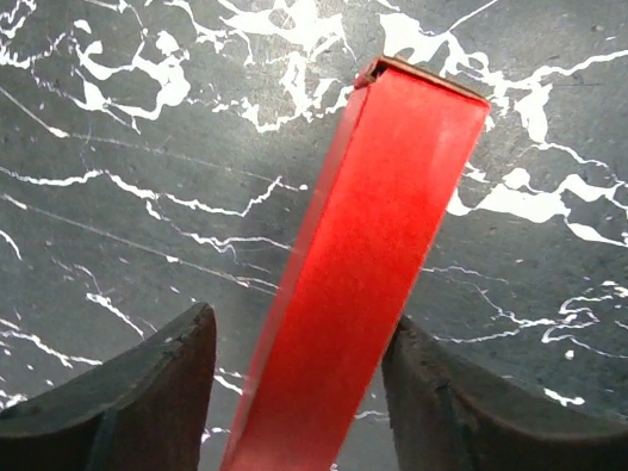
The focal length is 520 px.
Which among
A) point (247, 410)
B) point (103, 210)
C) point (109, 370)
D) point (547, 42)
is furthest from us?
point (103, 210)

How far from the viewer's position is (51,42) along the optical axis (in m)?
0.184

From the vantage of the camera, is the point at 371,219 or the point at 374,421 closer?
the point at 371,219

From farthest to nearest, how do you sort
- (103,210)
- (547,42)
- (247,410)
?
(103,210), (547,42), (247,410)

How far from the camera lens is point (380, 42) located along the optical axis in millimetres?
178

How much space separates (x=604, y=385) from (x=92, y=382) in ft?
0.639

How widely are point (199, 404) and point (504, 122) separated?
138 millimetres

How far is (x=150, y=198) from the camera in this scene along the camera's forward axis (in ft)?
0.640

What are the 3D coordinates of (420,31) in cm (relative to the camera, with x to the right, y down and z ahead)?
(3.6, -6.9, 17.7)

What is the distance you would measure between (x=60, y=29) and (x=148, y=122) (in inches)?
1.73

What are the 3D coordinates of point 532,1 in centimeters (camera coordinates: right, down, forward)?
(7.2, -7.7, 17.2)

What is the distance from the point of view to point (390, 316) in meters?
0.112

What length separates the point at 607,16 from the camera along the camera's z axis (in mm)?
172

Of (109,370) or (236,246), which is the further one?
(236,246)

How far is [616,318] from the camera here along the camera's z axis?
7.71 inches

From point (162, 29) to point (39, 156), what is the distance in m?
0.067

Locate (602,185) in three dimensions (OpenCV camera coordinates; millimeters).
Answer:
(103, -18, 185)

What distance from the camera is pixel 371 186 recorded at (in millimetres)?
104

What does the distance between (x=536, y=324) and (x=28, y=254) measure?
202 mm

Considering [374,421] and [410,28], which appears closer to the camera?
[410,28]

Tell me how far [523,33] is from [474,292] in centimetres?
9.2

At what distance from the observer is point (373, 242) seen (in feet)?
0.352

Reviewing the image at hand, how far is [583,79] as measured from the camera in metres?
0.177
